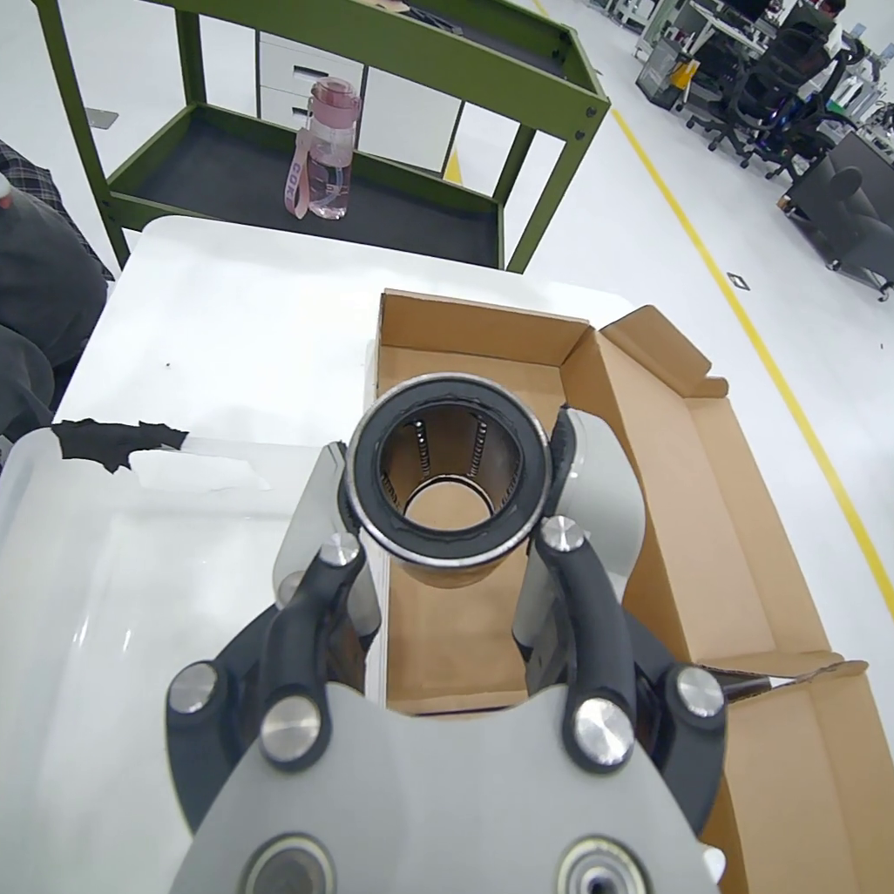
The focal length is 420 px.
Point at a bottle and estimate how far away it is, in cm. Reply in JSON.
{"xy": [335, 104], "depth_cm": 63.1}
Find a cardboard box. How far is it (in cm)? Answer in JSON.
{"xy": [811, 829], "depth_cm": 27.9}
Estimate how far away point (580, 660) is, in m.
0.067
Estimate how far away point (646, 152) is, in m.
2.586
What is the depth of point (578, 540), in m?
0.088
